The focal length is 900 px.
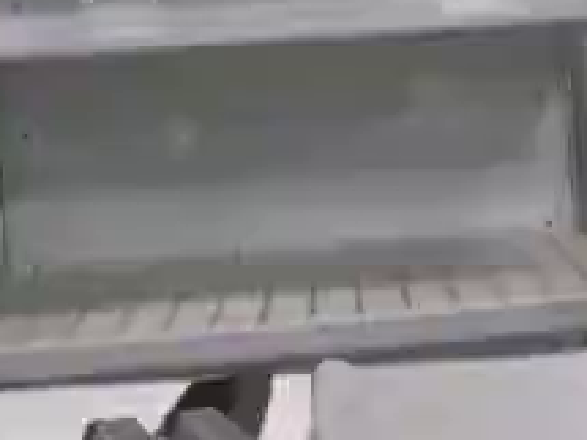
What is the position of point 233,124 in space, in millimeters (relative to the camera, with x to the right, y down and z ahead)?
(-88, -149, 1413)

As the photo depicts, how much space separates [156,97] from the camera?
55.52 inches

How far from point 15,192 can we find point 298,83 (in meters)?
0.466

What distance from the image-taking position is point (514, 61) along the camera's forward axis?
137.7cm

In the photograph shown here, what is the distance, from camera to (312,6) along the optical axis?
1.022 metres

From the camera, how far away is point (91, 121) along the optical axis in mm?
1421

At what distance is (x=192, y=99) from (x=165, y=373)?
482mm

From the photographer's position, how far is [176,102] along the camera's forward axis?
1411 millimetres

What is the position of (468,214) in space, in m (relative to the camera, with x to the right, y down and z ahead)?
(0.282, -0.009, 1.422)

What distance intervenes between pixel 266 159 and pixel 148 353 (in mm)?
436

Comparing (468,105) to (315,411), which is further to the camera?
(468,105)

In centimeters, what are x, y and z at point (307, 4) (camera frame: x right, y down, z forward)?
(1.8, -24.6, 102.3)

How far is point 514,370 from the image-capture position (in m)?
0.687

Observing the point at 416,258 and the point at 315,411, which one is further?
the point at 416,258

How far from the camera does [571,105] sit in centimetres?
137.4

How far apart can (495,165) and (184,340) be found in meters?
0.593

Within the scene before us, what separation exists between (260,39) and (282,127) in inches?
14.93

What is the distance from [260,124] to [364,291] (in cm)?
35.8

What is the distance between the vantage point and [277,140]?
4.640ft

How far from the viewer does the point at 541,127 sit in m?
1.392
